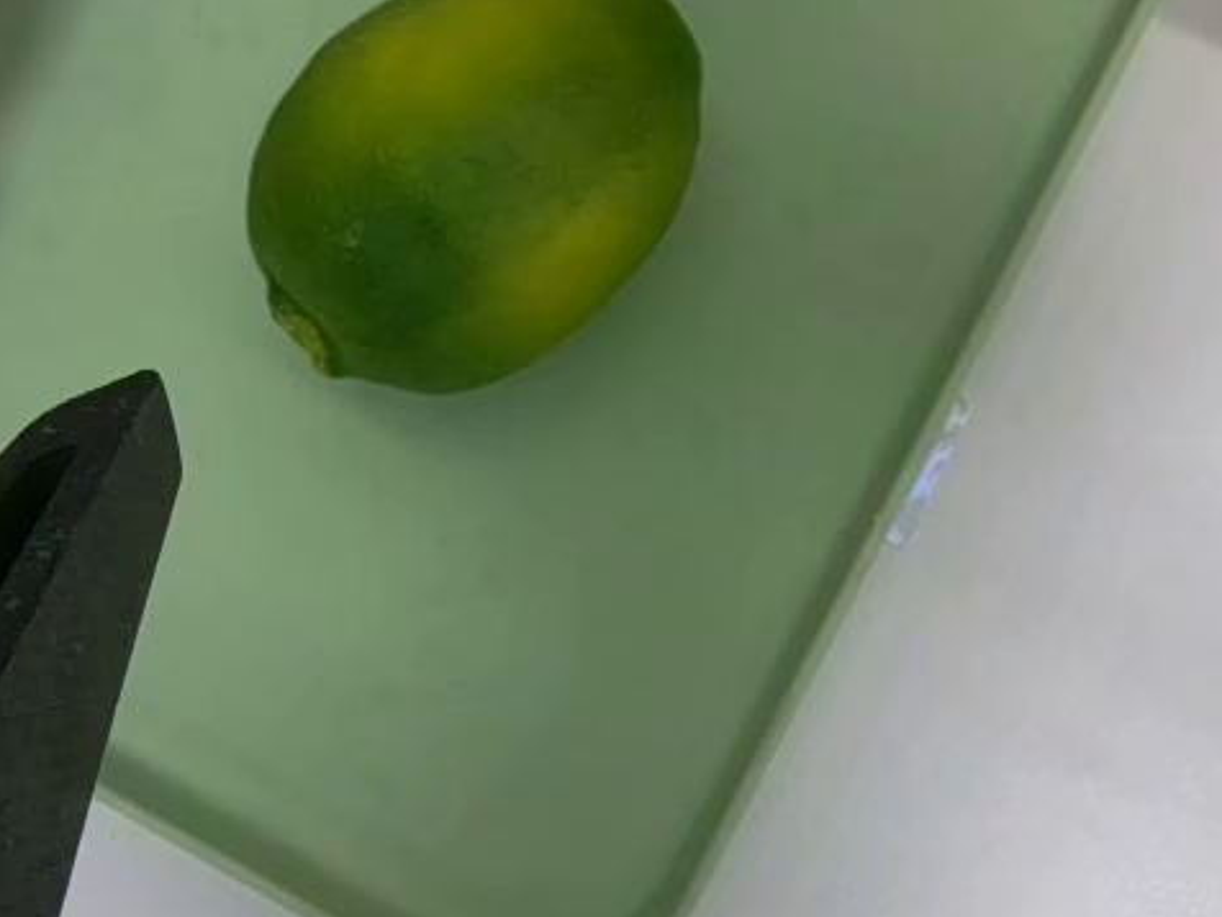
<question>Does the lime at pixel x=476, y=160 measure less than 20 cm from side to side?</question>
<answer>yes</answer>
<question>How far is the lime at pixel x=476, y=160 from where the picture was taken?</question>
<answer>I'd estimate 27.0 cm.</answer>
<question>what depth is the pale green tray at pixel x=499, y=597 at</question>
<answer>The depth is 32.1 cm.</answer>
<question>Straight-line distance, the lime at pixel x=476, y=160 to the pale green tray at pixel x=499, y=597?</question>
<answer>8.9 cm</answer>
